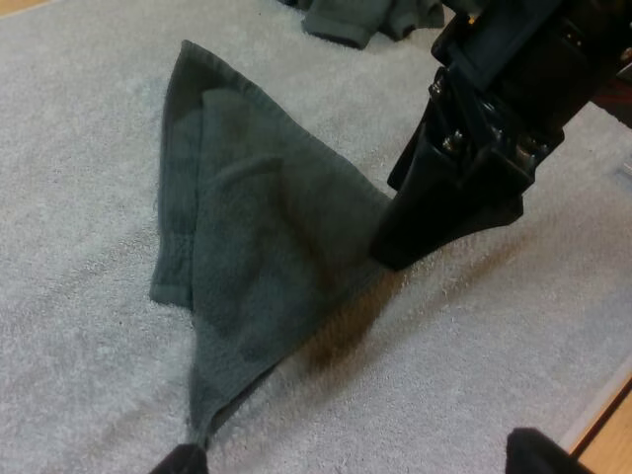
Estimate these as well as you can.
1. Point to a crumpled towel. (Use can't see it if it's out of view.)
365,18
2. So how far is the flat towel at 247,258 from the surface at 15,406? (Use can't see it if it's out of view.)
7.0 in.
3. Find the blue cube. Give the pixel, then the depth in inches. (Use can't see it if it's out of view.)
can't see it
